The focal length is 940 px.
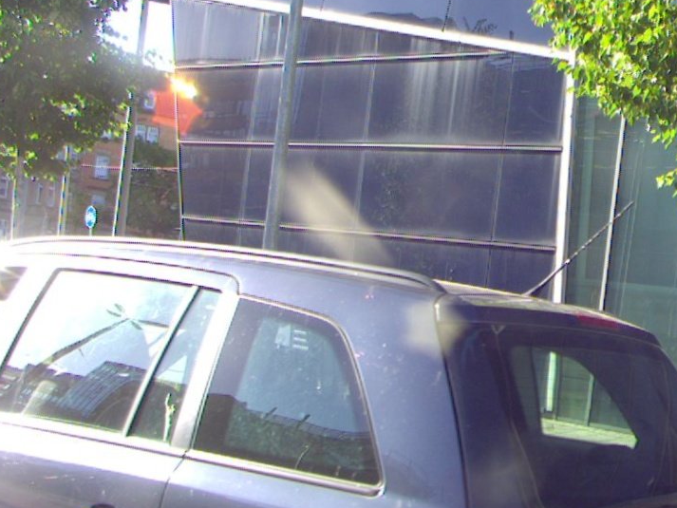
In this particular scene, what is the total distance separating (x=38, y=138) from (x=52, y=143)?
274 mm

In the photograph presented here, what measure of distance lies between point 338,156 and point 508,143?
3.42 m

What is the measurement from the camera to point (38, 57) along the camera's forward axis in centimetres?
1268

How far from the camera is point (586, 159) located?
1271cm

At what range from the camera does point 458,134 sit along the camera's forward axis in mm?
14271

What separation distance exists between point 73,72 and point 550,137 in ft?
20.2

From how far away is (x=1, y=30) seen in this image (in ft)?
39.6

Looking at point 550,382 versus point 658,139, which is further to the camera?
point 658,139

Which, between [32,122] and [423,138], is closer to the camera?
[32,122]

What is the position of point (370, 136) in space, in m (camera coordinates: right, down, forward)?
(0.57, -1.80, 15.42)

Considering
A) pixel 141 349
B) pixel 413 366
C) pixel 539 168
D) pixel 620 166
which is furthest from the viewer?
pixel 539 168

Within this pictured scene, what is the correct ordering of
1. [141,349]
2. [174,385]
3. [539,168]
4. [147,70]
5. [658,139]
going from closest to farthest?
[174,385]
[141,349]
[658,139]
[539,168]
[147,70]

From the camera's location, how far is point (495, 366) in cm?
205

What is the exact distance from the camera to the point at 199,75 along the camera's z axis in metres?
18.5

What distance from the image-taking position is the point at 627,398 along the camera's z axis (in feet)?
7.33

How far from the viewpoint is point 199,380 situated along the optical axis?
8.78 feet

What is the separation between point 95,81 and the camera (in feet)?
44.1

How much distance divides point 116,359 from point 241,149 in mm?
14628

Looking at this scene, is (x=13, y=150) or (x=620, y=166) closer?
(x=620, y=166)

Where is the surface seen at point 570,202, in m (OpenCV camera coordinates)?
(3.19, -0.71, 12.74)

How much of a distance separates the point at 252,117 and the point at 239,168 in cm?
90

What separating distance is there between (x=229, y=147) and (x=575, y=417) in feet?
52.7

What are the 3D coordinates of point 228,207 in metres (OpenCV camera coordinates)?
(-1.86, -0.76, 17.58)
